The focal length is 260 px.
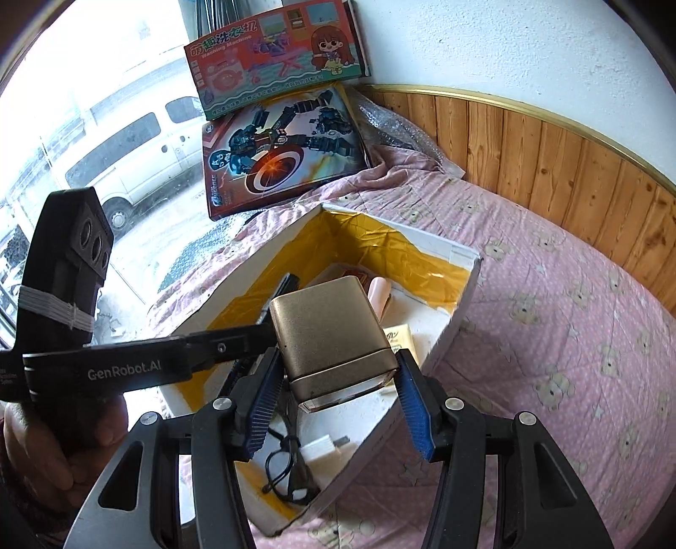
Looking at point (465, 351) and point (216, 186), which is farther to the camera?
point (216, 186)

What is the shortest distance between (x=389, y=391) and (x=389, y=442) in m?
0.06

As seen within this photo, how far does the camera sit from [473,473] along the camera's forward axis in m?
0.05

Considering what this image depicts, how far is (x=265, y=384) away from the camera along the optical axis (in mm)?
89

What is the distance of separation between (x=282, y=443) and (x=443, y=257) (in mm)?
273

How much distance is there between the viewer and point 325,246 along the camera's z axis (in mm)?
374

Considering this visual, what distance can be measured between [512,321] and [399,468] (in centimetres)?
23.7

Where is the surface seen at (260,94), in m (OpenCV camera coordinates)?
(-0.216, -0.541, 0.564)

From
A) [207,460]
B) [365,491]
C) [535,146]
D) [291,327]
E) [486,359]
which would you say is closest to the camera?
[207,460]

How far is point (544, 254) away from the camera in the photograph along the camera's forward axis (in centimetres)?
35.4

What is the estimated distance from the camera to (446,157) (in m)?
0.57

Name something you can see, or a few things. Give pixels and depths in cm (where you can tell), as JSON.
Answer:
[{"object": "black cable", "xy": [287, 469]}, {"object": "pink bear-print quilt", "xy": [571, 338]}, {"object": "wood-panelled wall", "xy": [549, 169]}, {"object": "gold tin", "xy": [334, 334], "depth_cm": 11.3}]

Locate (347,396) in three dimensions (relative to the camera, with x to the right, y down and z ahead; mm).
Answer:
(4, 47, 108)

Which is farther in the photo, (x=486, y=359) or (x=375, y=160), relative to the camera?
(x=375, y=160)

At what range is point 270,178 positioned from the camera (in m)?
0.60

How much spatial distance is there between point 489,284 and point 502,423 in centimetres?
32.8

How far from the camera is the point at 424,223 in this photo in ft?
1.46

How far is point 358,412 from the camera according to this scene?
0.26 meters
